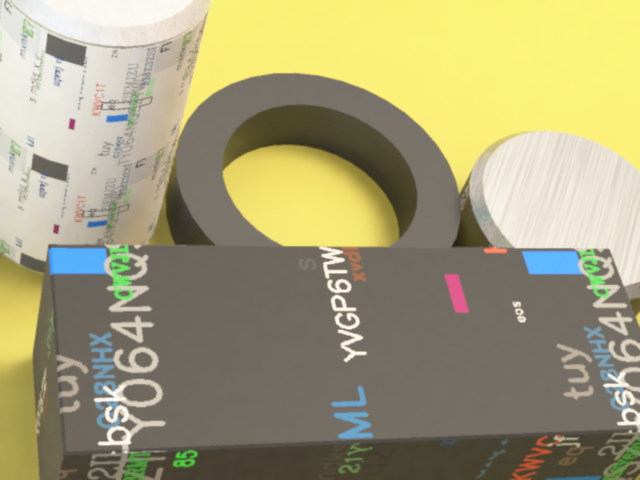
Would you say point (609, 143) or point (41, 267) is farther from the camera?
Point (609, 143)
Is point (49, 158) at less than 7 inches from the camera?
Nope
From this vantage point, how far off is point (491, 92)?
22.9 inches
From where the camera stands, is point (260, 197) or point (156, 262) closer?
Point (156, 262)
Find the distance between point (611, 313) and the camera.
17.0 inches
